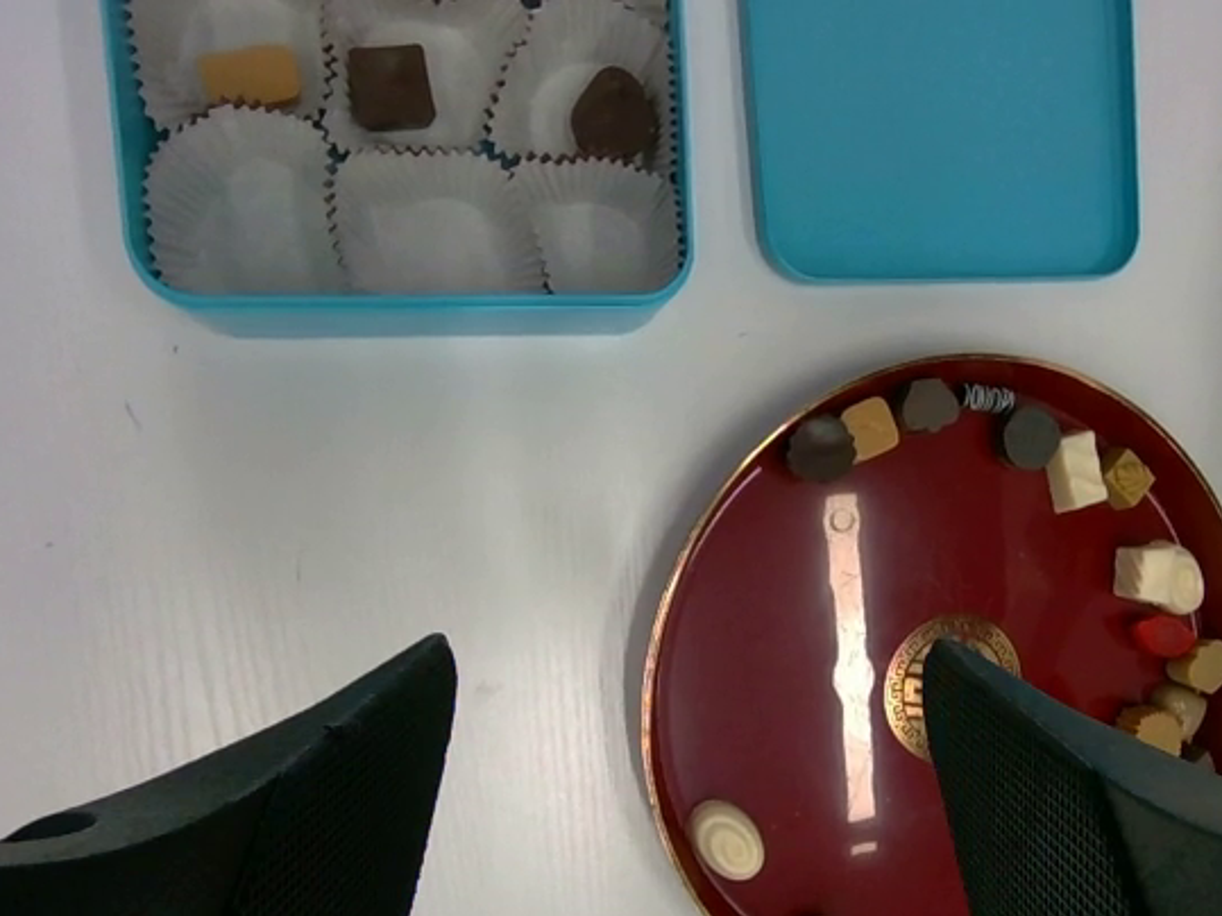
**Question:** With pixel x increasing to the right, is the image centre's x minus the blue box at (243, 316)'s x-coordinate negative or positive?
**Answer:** positive

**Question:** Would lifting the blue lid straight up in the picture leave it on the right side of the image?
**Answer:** yes

